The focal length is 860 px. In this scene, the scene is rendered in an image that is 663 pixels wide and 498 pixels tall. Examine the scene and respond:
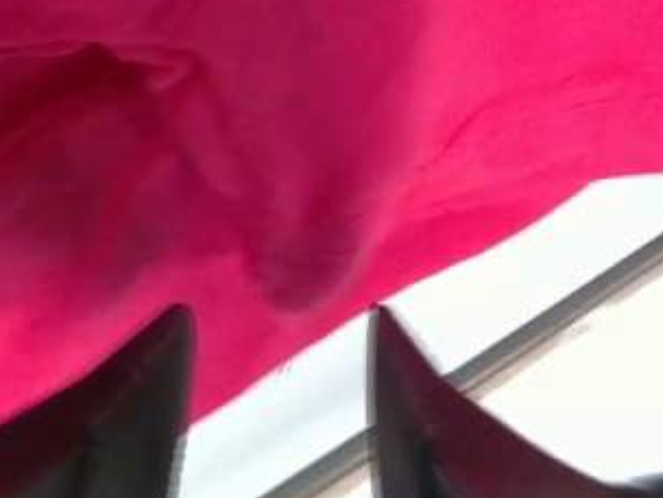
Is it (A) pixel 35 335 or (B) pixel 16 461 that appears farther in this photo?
(A) pixel 35 335

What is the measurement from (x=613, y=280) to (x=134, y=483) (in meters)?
0.212

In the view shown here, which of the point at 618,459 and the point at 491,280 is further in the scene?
the point at 618,459

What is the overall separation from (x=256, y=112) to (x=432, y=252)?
80 mm

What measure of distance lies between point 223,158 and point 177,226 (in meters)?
0.020

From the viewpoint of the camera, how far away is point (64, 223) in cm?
14.2

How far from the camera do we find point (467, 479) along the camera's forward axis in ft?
0.254

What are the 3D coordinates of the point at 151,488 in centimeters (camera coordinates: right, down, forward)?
(-2.4, 3.2, 11.5)

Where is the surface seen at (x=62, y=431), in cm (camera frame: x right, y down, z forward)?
(-2.8, 1.9, 9.0)

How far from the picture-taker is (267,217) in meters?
0.147

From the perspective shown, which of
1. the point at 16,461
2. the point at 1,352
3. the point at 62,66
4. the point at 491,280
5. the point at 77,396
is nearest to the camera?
the point at 16,461

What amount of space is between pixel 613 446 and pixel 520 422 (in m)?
0.102

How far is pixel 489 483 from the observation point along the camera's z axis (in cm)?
7.7

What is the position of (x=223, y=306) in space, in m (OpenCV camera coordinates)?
(-0.022, 0.012, 0.177)

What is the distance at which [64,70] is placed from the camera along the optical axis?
125mm

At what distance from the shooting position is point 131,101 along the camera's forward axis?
0.437ft

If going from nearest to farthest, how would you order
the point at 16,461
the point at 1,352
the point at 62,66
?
the point at 16,461
the point at 62,66
the point at 1,352

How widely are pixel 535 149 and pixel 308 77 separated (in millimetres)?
64

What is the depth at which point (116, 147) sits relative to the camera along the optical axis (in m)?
0.137

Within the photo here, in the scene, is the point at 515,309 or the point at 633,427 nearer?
the point at 515,309

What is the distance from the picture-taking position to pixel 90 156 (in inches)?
5.34

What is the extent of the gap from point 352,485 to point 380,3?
0.575 feet

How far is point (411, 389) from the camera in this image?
10.5cm
